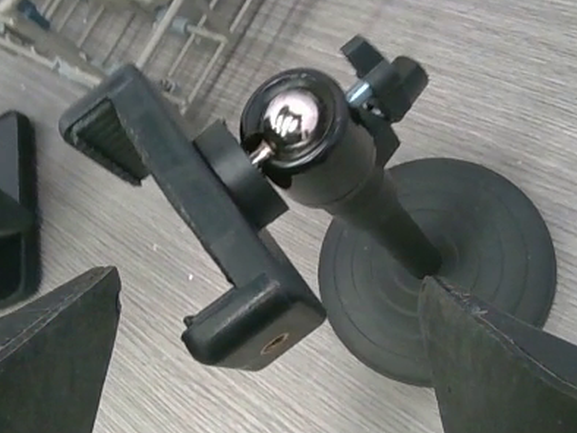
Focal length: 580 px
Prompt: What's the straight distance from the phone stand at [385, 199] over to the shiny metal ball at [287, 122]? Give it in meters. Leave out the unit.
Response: 0.054

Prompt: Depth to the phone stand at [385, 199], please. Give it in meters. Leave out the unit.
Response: 0.174

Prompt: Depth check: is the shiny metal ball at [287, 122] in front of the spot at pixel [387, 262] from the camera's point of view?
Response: Yes

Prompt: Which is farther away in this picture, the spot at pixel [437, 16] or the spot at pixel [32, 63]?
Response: spot at pixel [32, 63]

